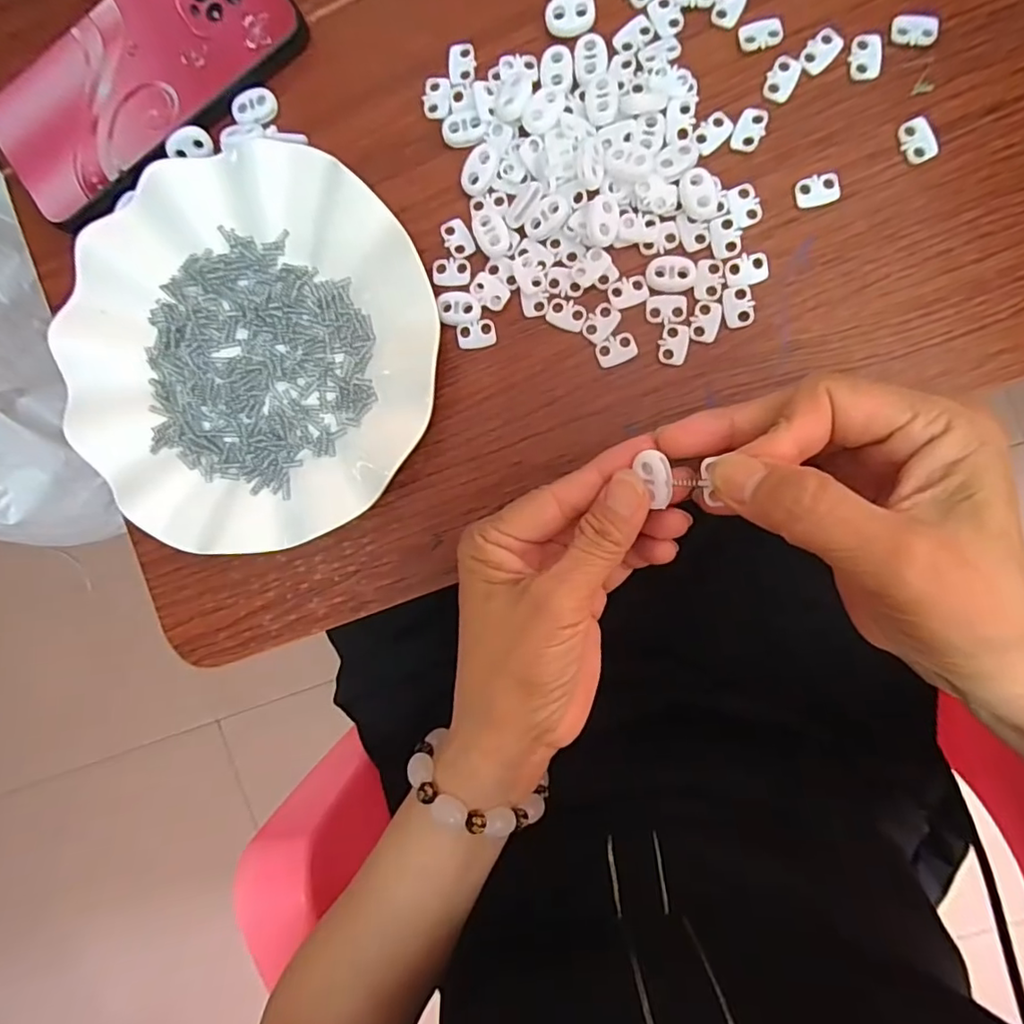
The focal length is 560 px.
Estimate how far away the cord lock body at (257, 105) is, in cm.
28.3
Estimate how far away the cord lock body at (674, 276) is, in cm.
26.2
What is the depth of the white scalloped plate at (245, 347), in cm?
27.4
